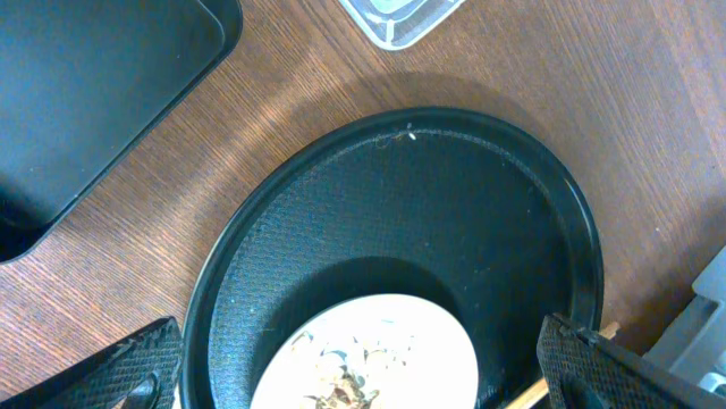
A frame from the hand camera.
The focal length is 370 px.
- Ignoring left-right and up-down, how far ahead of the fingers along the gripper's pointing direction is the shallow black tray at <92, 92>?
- 14.5 centimeters ahead.
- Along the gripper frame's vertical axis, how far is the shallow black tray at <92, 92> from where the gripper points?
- It's 3.8 centimeters up in the gripper's frame.
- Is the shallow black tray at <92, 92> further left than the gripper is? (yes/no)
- Yes
